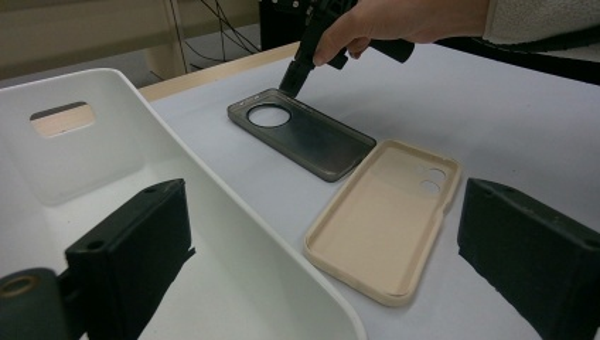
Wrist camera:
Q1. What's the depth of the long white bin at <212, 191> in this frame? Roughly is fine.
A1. 156 millimeters

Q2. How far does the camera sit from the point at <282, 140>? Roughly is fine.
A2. 332 millimeters

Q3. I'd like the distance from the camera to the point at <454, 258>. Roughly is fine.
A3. 230 millimeters

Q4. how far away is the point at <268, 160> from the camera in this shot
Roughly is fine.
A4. 317 millimeters

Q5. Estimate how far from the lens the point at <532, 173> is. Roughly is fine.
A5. 308 millimeters

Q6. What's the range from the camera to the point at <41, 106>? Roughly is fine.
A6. 227 millimeters

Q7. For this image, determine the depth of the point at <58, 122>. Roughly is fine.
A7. 402 millimeters

